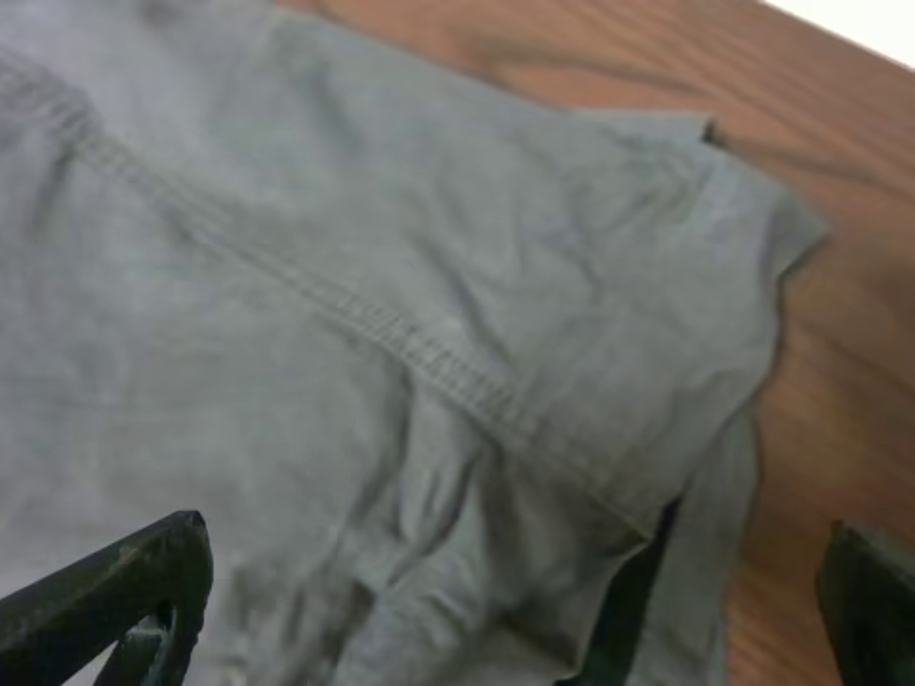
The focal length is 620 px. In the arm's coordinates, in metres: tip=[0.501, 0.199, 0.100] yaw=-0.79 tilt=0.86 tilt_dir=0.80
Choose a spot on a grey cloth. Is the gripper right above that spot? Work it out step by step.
Grey cloth: at (344, 303)
Going straight down, the gripper lands at: (525, 596)
Error right in the image ≈ -0.068 m
Error up in the image ≈ 0.102 m
Image right, in the arm's axes = (cos(yaw), sin(yaw)) = (cos(-0.79), sin(-0.79)) = (0.704, -0.710)
Image up, in the arm's axes = (-sin(yaw), cos(yaw)) = (0.710, 0.704)
Move = error right × image right + error up × image up = -0.068 × (0.704, -0.710) + 0.102 × (0.710, 0.704) = (0.025, 0.120) m
New position = tip + move = (0.501, 0.199) + (0.025, 0.120) = (0.526, 0.319) m
Distance to move = √(0.025² + 0.120²) = 0.123 m
Lined up (within 0.02 m)? 0.123 ≥ 0.02, so no
